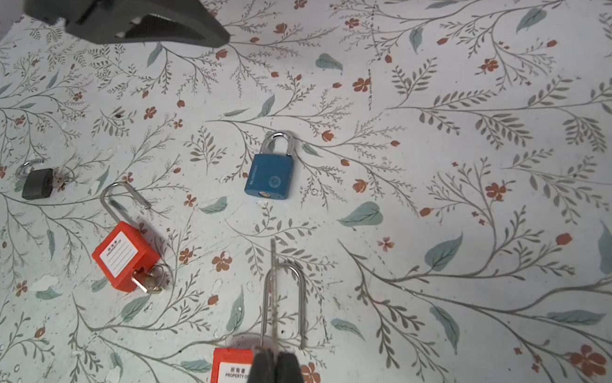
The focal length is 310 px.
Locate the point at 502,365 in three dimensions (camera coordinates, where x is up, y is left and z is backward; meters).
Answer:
(-0.099, -0.118, -0.203)

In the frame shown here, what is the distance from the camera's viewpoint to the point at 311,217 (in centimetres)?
26.2

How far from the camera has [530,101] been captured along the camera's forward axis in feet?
0.89

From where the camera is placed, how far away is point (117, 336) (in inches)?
9.76

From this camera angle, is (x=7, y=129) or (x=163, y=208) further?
(x=7, y=129)

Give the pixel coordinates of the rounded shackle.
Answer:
(280, 141)

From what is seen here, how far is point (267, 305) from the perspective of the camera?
233mm

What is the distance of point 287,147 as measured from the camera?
0.29 metres

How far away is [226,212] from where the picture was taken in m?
0.28

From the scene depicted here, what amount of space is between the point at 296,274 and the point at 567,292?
174 millimetres

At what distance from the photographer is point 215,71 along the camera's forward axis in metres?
0.35

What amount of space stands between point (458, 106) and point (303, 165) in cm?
13.8

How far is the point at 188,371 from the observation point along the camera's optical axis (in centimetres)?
22.9

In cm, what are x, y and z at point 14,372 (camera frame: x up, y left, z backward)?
(-14.8, 25.5, -25.0)

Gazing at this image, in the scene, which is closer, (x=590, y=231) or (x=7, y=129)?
(x=590, y=231)

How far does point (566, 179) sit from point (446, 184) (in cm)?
7.7

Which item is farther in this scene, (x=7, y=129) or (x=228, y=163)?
(x=7, y=129)

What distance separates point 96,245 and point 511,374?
342 mm
